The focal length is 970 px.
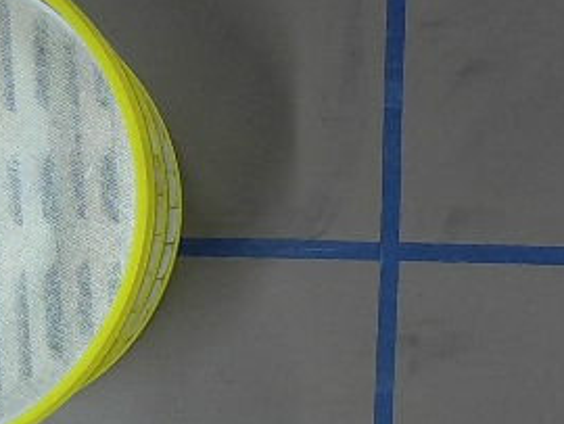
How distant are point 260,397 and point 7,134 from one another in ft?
0.63

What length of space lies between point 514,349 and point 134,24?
0.867ft

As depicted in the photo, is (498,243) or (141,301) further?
(498,243)

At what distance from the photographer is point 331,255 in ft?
1.68

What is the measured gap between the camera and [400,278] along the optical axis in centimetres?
51.1

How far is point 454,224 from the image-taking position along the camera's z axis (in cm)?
51.1

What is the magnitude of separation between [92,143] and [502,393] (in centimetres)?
25.3

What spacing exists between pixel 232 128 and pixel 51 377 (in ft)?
0.54

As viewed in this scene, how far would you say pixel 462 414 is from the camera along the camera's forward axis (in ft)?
1.68

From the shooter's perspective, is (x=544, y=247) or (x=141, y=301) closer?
(x=141, y=301)

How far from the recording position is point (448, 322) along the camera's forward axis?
1.676ft

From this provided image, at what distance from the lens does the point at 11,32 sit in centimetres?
42.0

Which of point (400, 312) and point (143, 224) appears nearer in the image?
point (143, 224)

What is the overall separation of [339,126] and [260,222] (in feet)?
0.21

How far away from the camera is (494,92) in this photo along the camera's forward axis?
0.51m

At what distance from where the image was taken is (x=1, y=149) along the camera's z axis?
1.393 feet

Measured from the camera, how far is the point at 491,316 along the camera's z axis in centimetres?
51.1

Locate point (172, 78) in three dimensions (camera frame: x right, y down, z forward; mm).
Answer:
(-57, -70, 511)

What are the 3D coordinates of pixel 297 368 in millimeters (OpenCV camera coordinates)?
(8, 84, 511)

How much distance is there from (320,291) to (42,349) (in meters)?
0.15

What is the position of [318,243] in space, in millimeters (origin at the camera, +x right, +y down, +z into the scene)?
(19, 17, 511)
